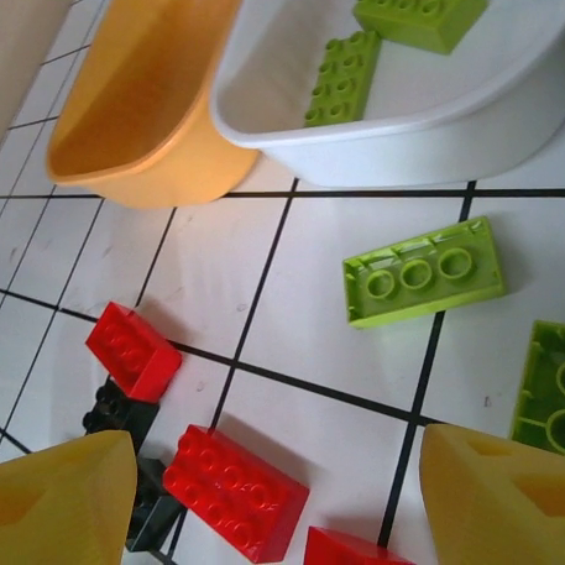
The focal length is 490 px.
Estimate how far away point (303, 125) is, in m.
0.285
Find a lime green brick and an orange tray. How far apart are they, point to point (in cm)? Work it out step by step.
Lime green brick: pixel (422, 9), depth ~ 23.7 cm
Orange tray: pixel (136, 139), depth ~ 39.5 cm
Difference in the image plane ~ 18.2 cm
Depth difference = 39.5 - 23.7 = 15.8 cm
Straight-line distance = sqrt(difference in the image plane**2 + depth difference**2) = sqrt(18.2**2 + 15.8**2) = 24.1 cm
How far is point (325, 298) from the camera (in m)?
0.238
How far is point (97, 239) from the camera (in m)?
0.391
